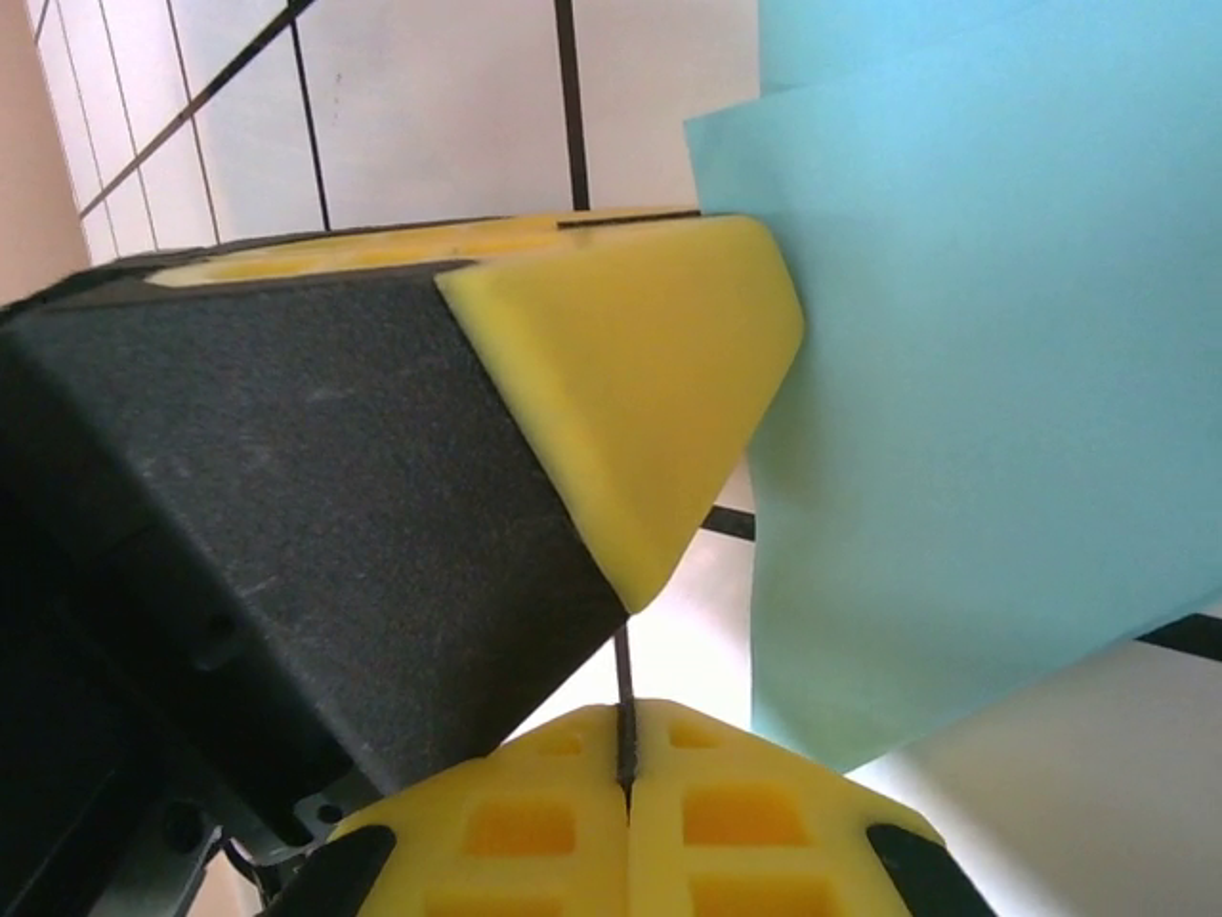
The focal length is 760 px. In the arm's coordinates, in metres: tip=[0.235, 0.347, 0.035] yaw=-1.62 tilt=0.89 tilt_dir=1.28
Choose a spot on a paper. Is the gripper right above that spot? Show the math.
Paper: at (986, 449)
Going straight down, the gripper lands at: (753, 676)
Offset right in the picture ≈ 0.029 m
Offset up in the picture ≈ 0.038 m
Picture right, in the arm's axes = (cos(yaw), sin(yaw)) = (cos(-1.62), sin(-1.62)) = (-0.049, -0.999)
Picture up, in the arm's axes = (-sin(yaw), cos(yaw)) = (0.999, -0.049)
Move = offset right * picture right + offset up * picture up = 0.029 * (-0.049, -0.999) + 0.038 * (0.999, -0.049) = (0.037, -0.031) m
Goal = tip + move = (0.235, 0.347) + (0.037, -0.031) = (0.272, 0.316) m
Length of the move = sqrt(0.037^2 + (-0.031)^2) = 0.048 m
Lined up (within 0.02 m)? 0.048 >= 0.02, so no
